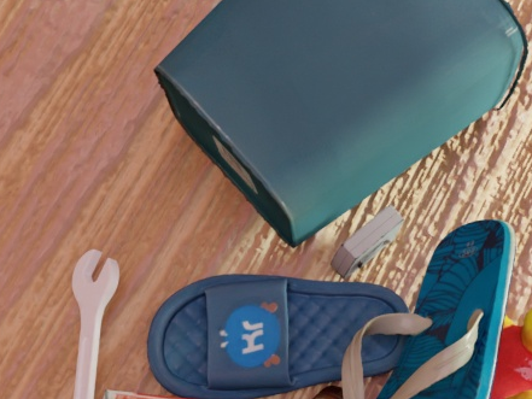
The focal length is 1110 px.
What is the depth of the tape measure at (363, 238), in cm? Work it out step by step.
Edge pixels: (333, 270), (401, 214)
True size ≈ 7.2 cm
Size in pixels = √((401 - 333)² + (270 - 214)²) = 88 px
Depth = focal length · true size / size in pixels = 1110 · 7.2 / 88 = 90.8 cm
